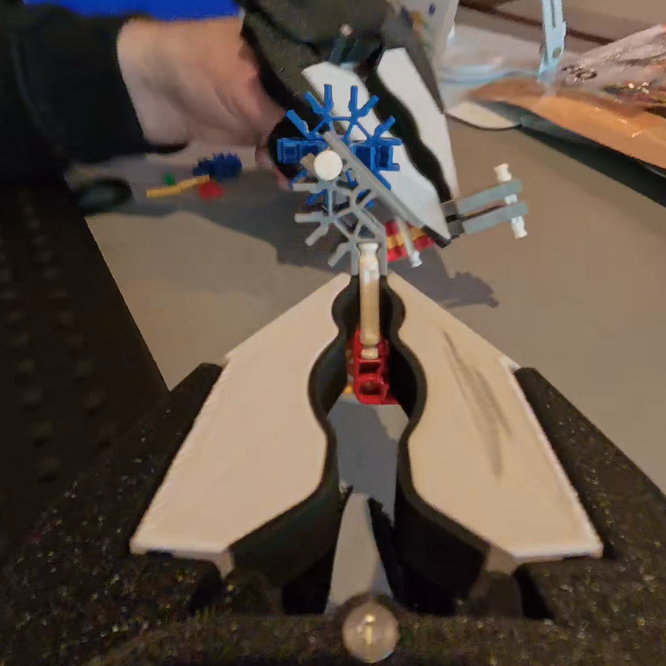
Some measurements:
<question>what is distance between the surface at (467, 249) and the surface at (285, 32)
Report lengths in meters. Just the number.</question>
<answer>0.149</answer>
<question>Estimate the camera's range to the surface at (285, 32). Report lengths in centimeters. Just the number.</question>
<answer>21.8</answer>
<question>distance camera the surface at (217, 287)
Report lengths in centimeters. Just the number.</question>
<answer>29.5</answer>
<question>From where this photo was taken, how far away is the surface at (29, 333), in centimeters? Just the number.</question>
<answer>26.0</answer>
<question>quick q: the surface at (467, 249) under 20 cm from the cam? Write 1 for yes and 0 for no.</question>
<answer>0</answer>
